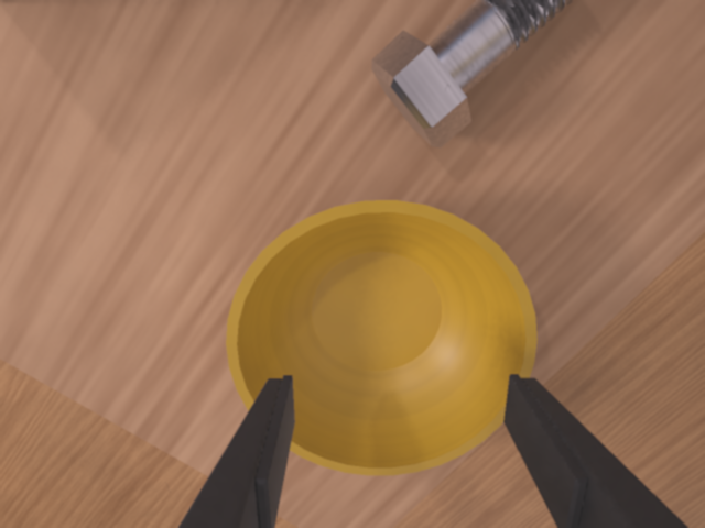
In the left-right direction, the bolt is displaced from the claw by 15 mm right.
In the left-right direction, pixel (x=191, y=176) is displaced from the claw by 59 mm left.
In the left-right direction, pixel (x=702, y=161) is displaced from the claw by 94 mm right.
